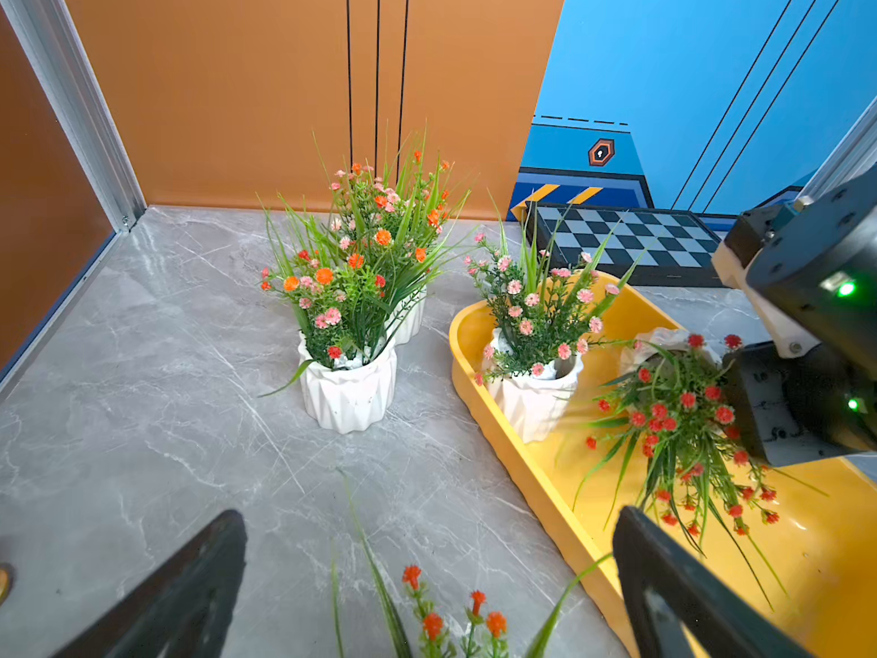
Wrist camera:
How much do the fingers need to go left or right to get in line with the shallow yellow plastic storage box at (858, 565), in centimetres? Right by 33.8 centimetres
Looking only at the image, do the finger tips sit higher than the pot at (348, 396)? No
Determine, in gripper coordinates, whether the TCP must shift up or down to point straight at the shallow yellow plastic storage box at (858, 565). Down
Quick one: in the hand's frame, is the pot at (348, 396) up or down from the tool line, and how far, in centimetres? Down by 11.1 centimetres
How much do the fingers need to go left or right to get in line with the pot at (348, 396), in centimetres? Left by 7.0 centimetres
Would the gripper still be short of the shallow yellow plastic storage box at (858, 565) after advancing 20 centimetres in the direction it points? No
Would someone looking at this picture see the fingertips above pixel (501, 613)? Yes
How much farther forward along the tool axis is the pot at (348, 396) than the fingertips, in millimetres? 190 millimetres
